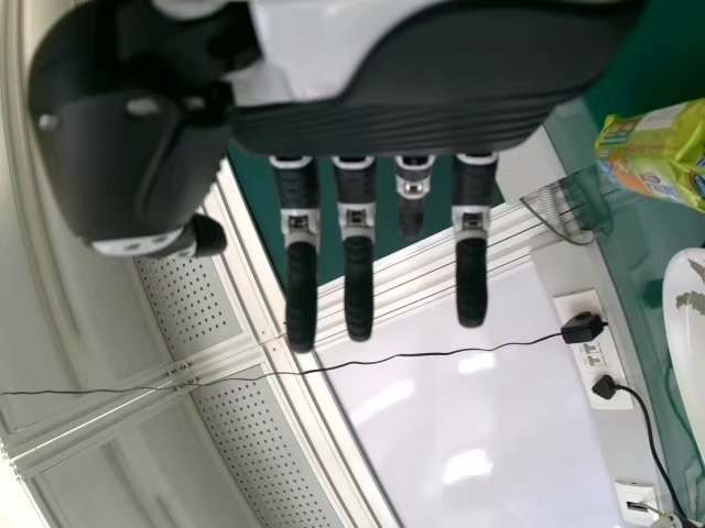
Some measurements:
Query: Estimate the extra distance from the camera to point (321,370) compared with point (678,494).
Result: Roughly 12.3 inches.
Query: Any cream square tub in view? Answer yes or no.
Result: no
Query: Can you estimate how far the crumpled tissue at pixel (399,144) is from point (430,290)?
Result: I don't see the crumpled tissue anywhere in the frame.
